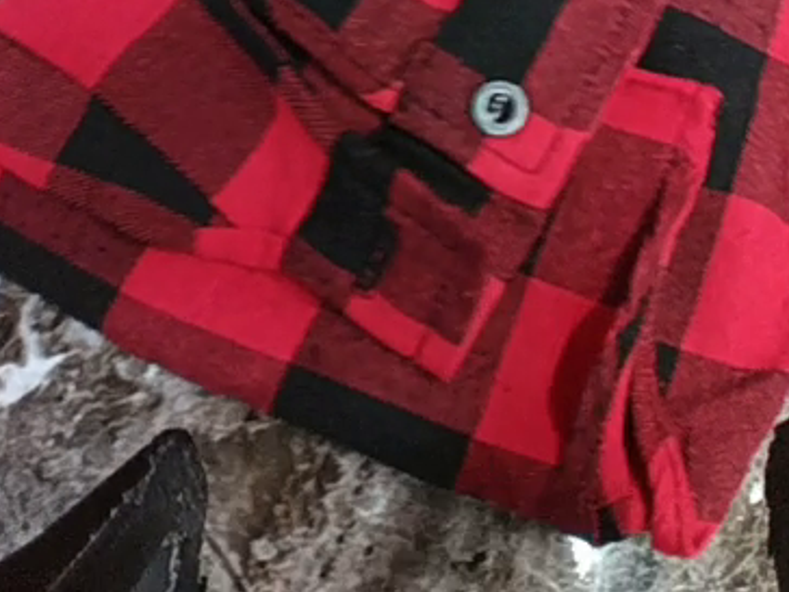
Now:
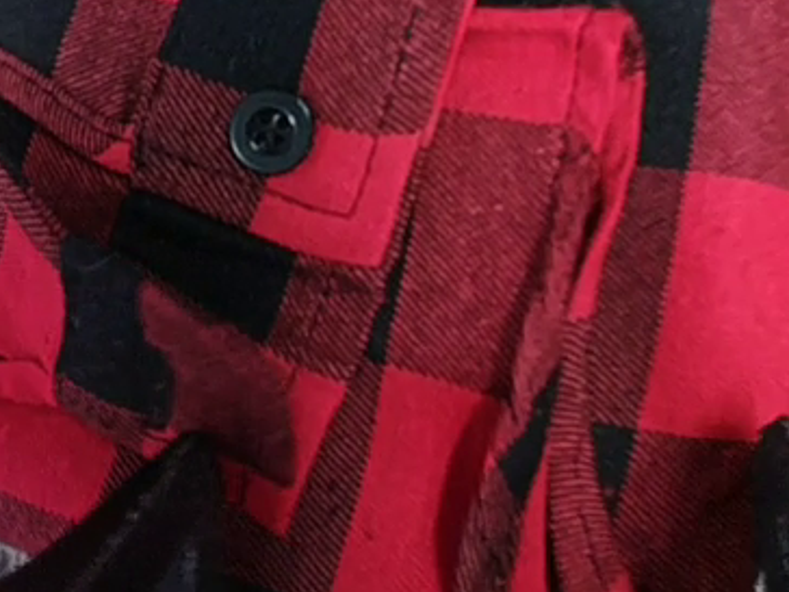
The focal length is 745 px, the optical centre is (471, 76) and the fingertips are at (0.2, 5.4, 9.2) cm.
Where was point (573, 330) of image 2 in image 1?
[659, 272]
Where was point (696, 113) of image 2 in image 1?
[740, 161]
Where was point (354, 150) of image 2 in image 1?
[546, 133]
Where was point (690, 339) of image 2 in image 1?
[720, 295]
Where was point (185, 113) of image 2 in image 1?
[443, 82]
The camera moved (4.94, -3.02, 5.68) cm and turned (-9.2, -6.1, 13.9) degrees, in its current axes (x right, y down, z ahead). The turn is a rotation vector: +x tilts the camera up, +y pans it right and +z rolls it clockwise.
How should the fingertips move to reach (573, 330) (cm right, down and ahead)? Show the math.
Same point in image 1: (659, 272)
Lens distortion: small
Without the rotation = (659, 272) rotated by (9.2, 6.1, -13.9) degrees = (768, 93)
Disparity in y = 93 - 330 = -237 px
Pixels from centre = 93 - 76 = 17 px
Depth = (focal length · move down - pixels from centre · move ahead) / disparity = (745 · (-3.02) - 17 · 5.68) / (-237) = (-2249.9 - 96.56) / (-237) = -2346.46 / (-237) = 9.9 cm
Right of the camera = (x - centre x) · depth / focal length = (573 - 471) · 9.9 / 745 = 1.4 cm
Down from the camera = (y - centre y) · depth / focal length = (330 - 76) · 9.9 / 745 = 3.4 cm
From the fingertips = (right, down, depth) - fingertips = (1.4, 3.4, 9.9) - (0.2, 5.4, 9.2) = (1.2, -2.0, 0.7) cm
Would closing now pinch that exact spot? maybe
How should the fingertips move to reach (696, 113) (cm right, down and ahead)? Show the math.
Same point in image 1: (740, 161)
Lens distortion: small
Without the rotation = (740, 161) rotated by (9.2, 6.1, -13.9) degrees = (832, -37)
Disparity in y = -37 - 113 = -150 px
Pixels from centre = -37 - 76 = -113 px
Depth = (focal length · move down - pixels from centre · move ahead) / disparity = (745 · (-3.02) - (-113) · 5.68) / (-150) = (-2249.9 - (-641.84)) / (-150) = -1608.06 / (-150) = 10.7 cm
Right of the camera = (x - centre x) · depth / focal length = (696 - 471) · 10.7 / 745 = 3.2 cm
Down from the camera = (y - centre y) · depth / focal length = (113 - 76) · 10.7 / 745 = 0.5 cm
From the fingertips = (right, down, depth) - fingertips = (3.2, 0.5, 10.7) - (0.2, 5.4, 9.2) = (3.0, -4.9, 1.5) cm
Would closing now pinch that exact spot? no
